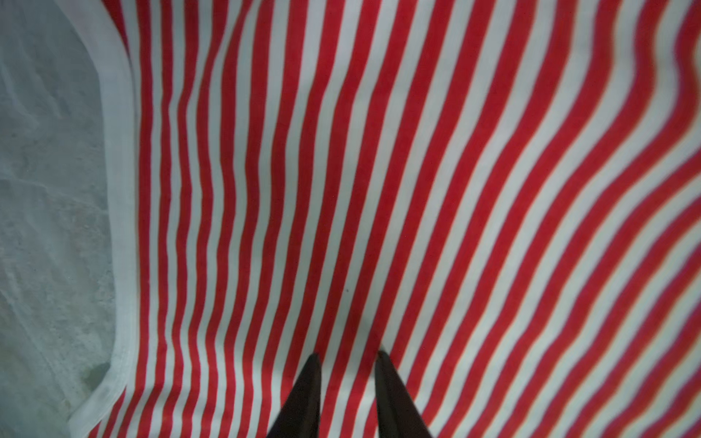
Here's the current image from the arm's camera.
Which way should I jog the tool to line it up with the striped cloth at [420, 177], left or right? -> Right, no doubt.
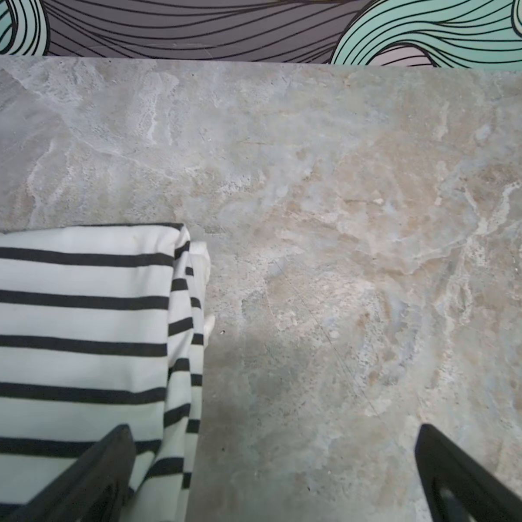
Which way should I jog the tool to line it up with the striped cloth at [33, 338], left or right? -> Left, no doubt.
